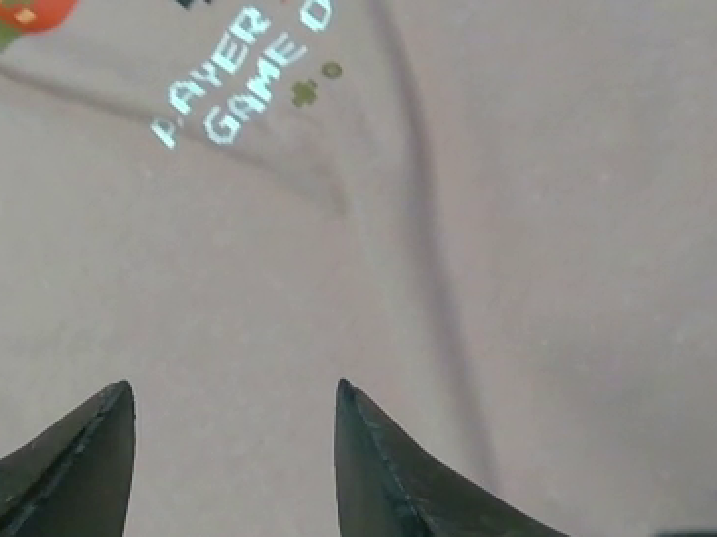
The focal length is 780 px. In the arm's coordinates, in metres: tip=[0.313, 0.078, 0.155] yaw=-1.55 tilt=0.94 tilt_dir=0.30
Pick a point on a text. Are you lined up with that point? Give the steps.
Text: at (263, 56)
Spot straight below the gripper: (389, 362)
Offset right in the picture ≈ -0.048 m
Offset up in the picture ≈ 0.117 m
Picture right, in the arm's axes = (cos(yaw), sin(yaw)) = (cos(-1.55), sin(-1.55)) = (0.021, -1.000)
Picture up, in the arm's axes = (-sin(yaw), cos(yaw)) = (1.000, 0.021)
Move = offset right · picture right + offset up · picture up = -0.048 · (0.021, -1.000) + 0.117 · (1.000, 0.021) = (0.116, 0.050) m
Target = tip + move = (0.313, 0.078) + (0.116, 0.050) = (0.429, 0.128) m
Length of the move = √(0.116² + 0.050²) = 0.126 m
Lined up (within 0.02 m)? 0.126 ≥ 0.02, so no
